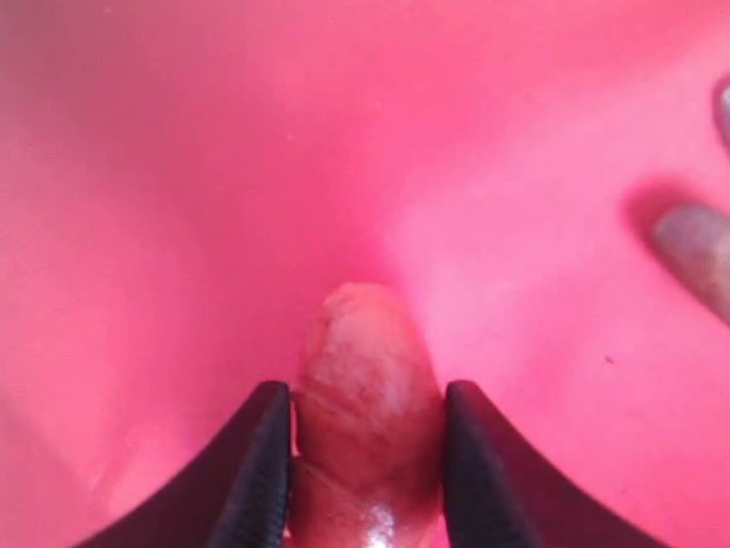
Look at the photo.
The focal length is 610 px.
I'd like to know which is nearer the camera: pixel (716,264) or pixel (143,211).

pixel (716,264)

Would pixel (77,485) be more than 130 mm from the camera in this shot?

yes

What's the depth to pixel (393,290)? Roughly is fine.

142 mm

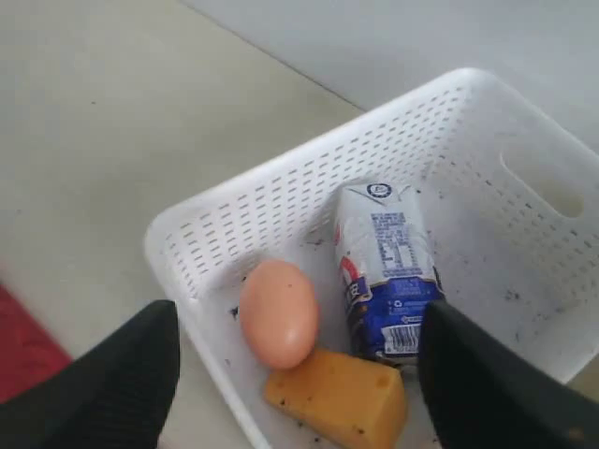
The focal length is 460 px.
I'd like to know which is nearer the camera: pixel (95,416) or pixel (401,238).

pixel (95,416)

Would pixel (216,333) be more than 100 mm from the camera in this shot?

yes

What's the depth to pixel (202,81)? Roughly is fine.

365 mm

